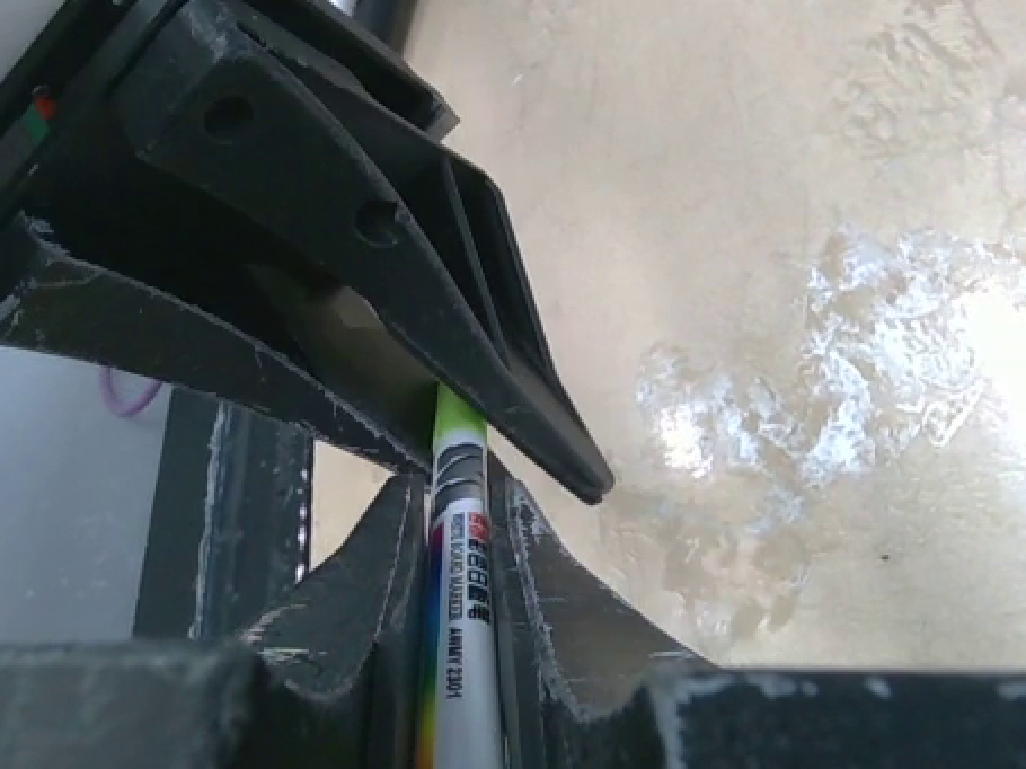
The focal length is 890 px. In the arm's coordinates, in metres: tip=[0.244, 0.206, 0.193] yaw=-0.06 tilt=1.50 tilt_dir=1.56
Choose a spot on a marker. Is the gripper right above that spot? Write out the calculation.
Marker: pixel (461, 625)
Spot straight below the gripper: (460, 496)
Error right in the picture ≈ 0.016 m
Error up in the picture ≈ -0.032 m
Picture right, in the arm's axes = (cos(yaw), sin(yaw)) = (cos(-0.06), sin(-0.06)) = (0.998, -0.060)
Picture up, in the arm's axes = (-sin(yaw), cos(yaw)) = (0.060, 0.998)
Move = error right × picture right + error up × picture up = 0.016 × (0.998, -0.060) + (-0.032) × (0.060, 0.998) = (0.014, -0.033) m
Target = tip + move = (0.244, 0.206) + (0.014, -0.033) = (0.258, 0.173) m
Length of the move = √(0.014² + (-0.033)²) = 0.036 m
Lined up (within 0.02 m)? 0.036 ≥ 0.02, so no
